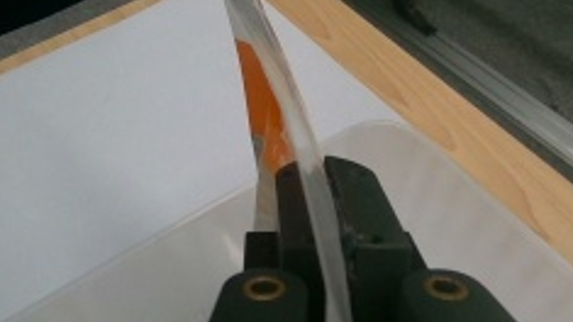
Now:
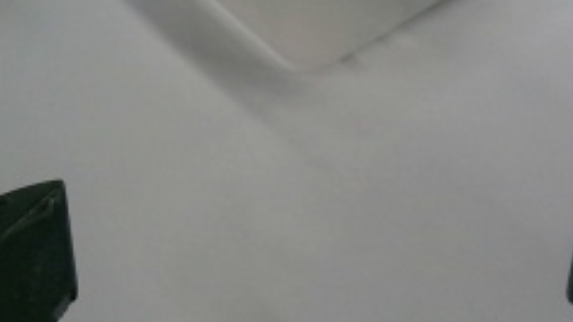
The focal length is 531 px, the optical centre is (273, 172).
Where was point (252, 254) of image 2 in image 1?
out of view
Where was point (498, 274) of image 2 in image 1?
out of view
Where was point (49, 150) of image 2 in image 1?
out of view
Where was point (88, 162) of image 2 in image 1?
out of view
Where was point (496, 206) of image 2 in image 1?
out of view
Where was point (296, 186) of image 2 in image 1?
out of view
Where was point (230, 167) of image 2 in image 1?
out of view
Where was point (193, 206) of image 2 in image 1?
out of view
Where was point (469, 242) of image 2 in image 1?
out of view
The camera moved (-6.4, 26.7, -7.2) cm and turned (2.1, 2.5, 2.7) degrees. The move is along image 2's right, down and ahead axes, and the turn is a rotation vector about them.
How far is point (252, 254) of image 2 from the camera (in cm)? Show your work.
In image 1: out of view, so can't triangulate
Estimated depth ≈ 20.5 cm
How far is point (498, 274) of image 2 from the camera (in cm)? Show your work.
In image 1: out of view, so can't triangulate
Estimated depth ≈ 19.7 cm
